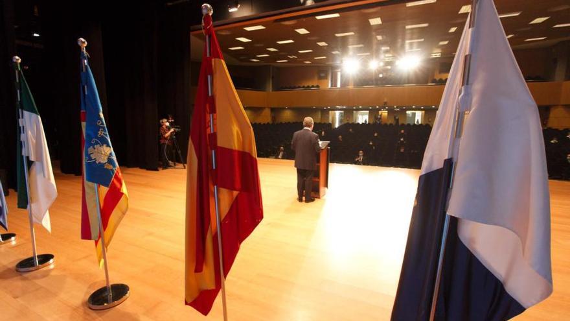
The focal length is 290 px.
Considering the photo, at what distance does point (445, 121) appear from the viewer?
1216 mm

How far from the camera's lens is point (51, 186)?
2.72 m

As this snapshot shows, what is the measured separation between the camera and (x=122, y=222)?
12.9 ft

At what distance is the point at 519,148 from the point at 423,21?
9.42 m

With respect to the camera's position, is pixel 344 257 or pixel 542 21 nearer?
pixel 344 257

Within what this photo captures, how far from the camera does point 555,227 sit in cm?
394

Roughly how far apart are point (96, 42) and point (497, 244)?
8.29 metres

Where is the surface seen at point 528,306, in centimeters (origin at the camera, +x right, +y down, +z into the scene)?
(91, 54, 109)

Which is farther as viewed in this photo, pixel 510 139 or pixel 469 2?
pixel 469 2

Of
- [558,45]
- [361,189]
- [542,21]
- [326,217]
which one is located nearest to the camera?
[326,217]

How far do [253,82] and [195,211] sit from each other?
17.9 metres

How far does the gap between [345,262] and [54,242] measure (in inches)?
130

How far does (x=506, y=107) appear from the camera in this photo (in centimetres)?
99

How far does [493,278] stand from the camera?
3.85 ft

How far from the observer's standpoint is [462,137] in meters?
1.07

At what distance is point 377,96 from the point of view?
48.8 feet

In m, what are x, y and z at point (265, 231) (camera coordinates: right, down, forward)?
(-0.25, 0.90, 3.69)

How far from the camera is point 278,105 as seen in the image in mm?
17688

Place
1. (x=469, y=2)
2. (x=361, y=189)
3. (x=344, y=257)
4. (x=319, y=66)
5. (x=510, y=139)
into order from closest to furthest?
(x=510, y=139) < (x=344, y=257) < (x=361, y=189) < (x=469, y=2) < (x=319, y=66)

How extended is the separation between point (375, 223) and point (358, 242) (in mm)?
771

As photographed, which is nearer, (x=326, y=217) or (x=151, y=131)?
(x=326, y=217)

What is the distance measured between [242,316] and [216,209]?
953mm

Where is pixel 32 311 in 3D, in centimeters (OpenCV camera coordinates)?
(-183, 110, 211)
